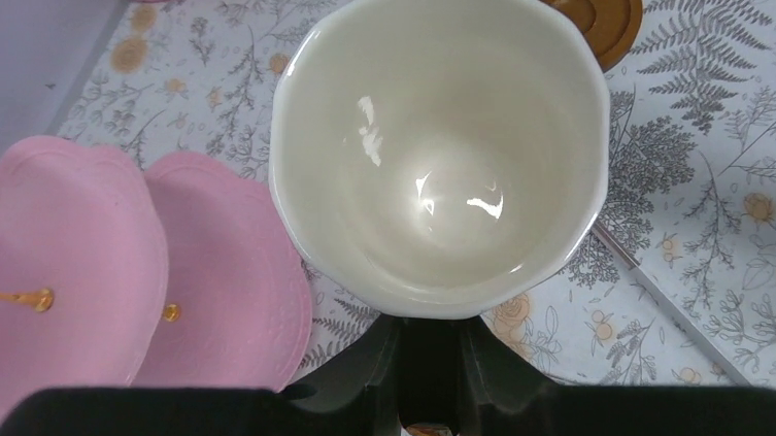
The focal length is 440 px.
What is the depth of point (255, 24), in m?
0.409
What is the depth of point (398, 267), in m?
0.124
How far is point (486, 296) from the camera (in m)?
0.103
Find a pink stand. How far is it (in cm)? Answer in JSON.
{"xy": [222, 297], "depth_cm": 35.8}
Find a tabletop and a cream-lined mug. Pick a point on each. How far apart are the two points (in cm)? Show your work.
Tabletop: pixel (721, 204), depth ≈ 31.3 cm
Cream-lined mug: pixel (437, 173), depth ≈ 13.9 cm
Difference across the image ≈ 20.2 cm
Depth difference = 31.3 − 13.9 = 17.4 cm
Straight-line distance = √(difference across the image² + depth difference²) = √(20.2² + 17.4²) = 26.7 cm
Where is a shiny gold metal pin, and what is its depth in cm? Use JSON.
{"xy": [36, 299], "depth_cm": 26.1}
